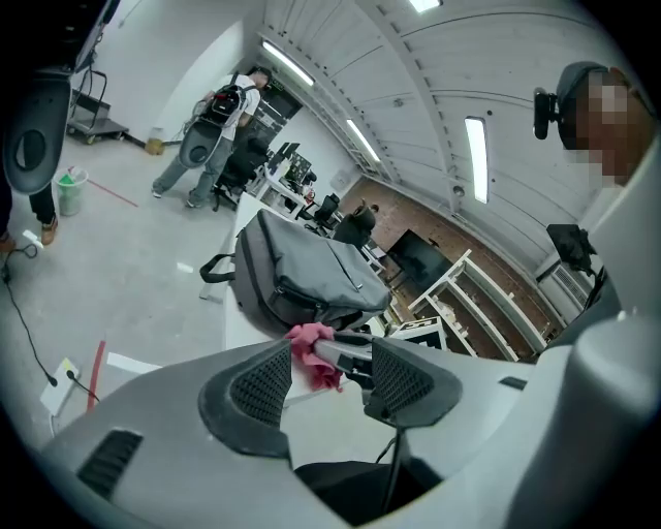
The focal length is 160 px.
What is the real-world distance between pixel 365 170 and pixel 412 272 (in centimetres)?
428.9

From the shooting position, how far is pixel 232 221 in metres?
1.837

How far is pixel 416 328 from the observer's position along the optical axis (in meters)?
0.180

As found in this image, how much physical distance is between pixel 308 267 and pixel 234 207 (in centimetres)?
253.8

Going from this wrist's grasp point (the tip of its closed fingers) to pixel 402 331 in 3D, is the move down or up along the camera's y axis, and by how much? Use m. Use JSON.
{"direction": "down", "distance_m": 0.033}

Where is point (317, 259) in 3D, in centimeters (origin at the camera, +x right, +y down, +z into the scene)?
(-3.6, -1.0, 38.8)

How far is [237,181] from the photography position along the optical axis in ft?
5.317

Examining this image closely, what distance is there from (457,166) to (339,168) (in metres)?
3.829

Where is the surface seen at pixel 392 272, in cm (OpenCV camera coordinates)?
(135.7, 18.9, 335.6)

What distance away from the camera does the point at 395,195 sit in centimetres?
412.9

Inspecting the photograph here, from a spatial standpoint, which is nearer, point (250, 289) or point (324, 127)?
point (250, 289)

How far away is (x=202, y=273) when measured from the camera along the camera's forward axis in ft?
0.814

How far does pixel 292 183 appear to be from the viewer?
1807mm

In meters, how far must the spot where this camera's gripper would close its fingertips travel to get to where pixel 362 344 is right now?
0.169

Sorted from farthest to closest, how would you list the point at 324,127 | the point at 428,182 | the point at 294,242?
1. the point at 324,127
2. the point at 428,182
3. the point at 294,242

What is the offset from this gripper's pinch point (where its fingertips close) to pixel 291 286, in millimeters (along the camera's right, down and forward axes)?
(-66, -20, 111)

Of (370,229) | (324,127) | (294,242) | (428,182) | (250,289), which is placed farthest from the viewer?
(324,127)

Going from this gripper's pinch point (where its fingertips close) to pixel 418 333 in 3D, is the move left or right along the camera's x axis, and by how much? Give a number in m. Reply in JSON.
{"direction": "right", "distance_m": 0.097}

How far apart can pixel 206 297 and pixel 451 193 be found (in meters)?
3.815

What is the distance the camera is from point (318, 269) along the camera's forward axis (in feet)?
1.107

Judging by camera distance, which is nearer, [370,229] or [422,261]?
[370,229]

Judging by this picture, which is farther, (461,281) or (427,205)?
(427,205)

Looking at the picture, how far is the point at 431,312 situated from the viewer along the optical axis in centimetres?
256.6

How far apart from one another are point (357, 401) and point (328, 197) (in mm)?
4163

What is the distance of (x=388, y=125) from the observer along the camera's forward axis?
2.412 meters

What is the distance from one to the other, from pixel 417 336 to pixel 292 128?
5.581 meters

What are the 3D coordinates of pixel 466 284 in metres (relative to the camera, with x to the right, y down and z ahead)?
(2.450, 0.382, 2.335)
